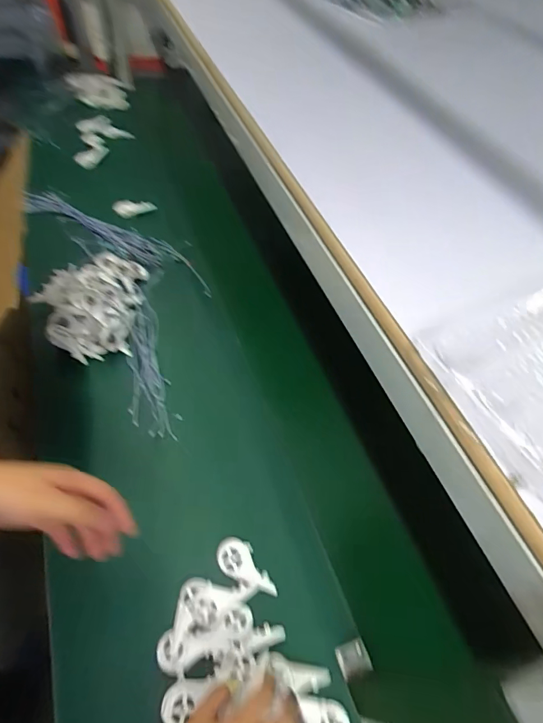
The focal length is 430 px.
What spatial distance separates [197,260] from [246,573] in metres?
0.69

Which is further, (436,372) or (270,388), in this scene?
(270,388)

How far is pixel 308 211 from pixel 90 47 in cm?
147.7

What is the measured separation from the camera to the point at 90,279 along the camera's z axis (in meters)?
0.87

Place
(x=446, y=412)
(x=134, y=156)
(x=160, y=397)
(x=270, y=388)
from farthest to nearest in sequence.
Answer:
(x=134, y=156) > (x=270, y=388) > (x=160, y=397) > (x=446, y=412)

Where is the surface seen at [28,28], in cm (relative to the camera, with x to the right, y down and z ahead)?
(-75.9, -104.1, 133.5)

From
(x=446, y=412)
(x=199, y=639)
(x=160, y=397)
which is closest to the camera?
(x=446, y=412)

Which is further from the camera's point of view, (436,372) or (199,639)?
(199,639)

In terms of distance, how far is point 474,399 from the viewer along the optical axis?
0.899ft

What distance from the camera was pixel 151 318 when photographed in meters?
0.88

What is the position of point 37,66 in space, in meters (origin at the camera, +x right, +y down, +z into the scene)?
(-0.756, -0.952, 1.379)

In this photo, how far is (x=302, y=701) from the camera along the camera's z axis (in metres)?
0.53

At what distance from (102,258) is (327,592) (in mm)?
788

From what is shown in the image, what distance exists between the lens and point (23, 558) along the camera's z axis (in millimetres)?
1230

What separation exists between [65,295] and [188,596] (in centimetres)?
58.8

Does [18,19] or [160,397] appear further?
[18,19]

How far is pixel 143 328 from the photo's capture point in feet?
2.78

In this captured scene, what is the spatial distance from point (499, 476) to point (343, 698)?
17.92 inches

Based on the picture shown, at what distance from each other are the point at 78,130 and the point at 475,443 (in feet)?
4.47

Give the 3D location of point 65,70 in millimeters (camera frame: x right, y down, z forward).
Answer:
(-652, -920, 1351)

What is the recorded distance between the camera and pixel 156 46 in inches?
55.01

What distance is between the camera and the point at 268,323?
90.9cm

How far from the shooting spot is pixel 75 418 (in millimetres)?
846
